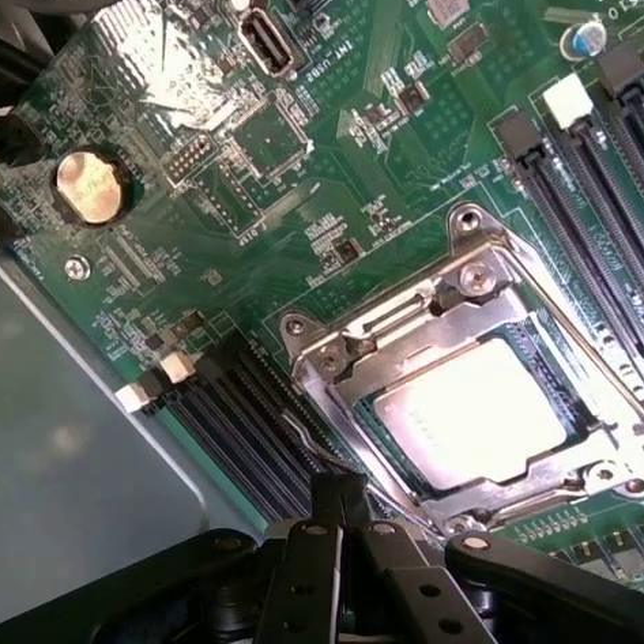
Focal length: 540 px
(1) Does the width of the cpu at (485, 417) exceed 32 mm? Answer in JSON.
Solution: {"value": true}
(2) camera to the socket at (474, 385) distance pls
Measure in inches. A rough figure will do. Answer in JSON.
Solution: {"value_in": 6}
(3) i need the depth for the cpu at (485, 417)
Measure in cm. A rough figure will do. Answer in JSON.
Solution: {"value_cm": 15}
